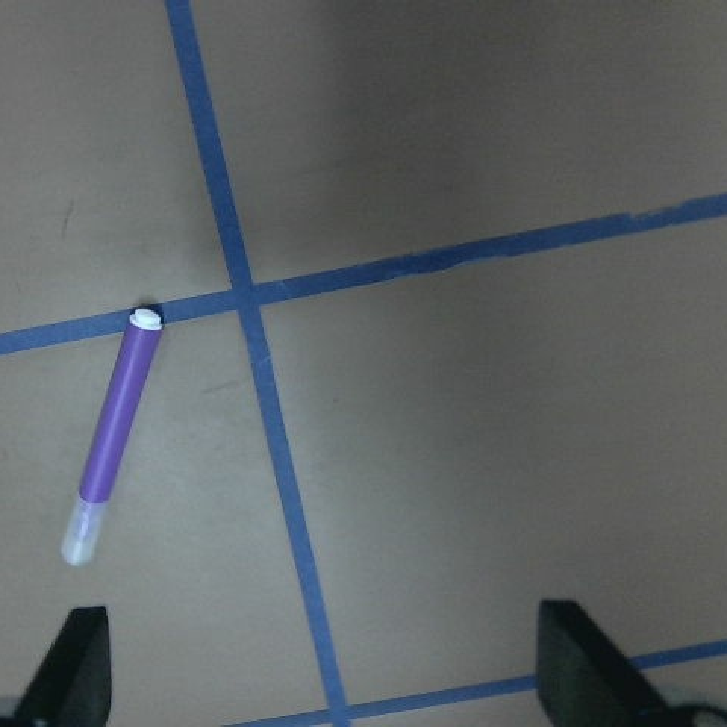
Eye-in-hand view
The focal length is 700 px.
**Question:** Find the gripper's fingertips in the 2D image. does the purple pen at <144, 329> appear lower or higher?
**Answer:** Higher

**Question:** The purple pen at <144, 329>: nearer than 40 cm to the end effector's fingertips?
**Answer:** Yes

